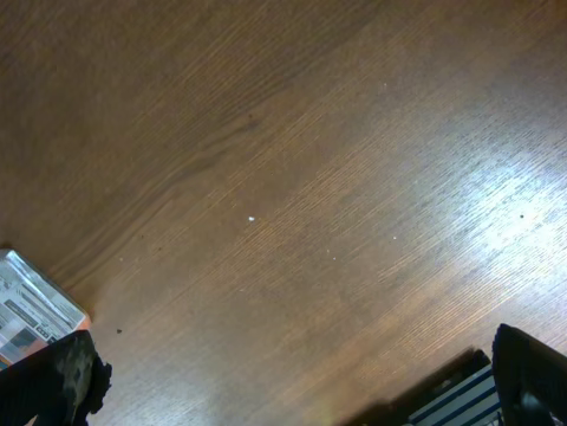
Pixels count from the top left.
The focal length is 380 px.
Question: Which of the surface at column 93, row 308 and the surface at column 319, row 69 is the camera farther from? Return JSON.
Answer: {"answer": "surface at column 93, row 308"}

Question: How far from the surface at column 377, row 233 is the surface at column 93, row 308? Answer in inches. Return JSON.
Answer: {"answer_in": 11.3}

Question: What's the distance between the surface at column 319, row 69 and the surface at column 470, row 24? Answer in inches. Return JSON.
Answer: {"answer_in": 5.0}

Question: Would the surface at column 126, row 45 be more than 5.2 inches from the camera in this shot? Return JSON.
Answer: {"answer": true}

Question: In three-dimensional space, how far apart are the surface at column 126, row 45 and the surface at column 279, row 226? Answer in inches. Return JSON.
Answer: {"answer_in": 7.8}

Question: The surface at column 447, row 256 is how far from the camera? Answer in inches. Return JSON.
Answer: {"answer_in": 14.4}

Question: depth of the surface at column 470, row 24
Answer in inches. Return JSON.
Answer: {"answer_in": 12.1}

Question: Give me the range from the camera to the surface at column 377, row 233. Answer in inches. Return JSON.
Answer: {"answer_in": 14.1}

